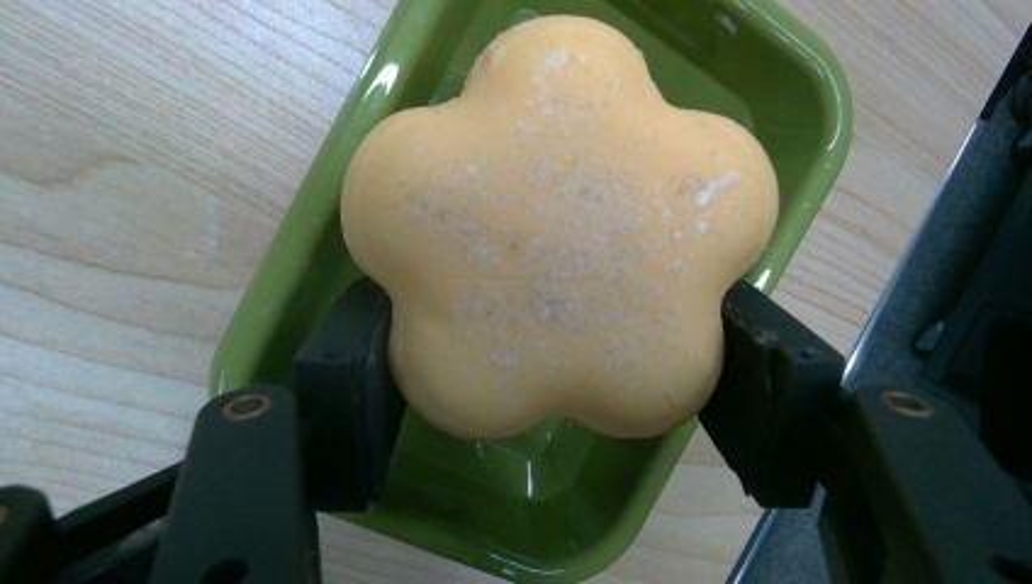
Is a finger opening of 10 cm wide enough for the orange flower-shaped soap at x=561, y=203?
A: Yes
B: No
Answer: A
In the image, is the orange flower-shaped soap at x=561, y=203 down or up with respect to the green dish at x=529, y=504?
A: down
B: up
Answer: B
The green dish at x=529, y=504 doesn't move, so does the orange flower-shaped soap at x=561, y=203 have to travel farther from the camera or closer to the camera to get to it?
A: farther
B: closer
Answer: A
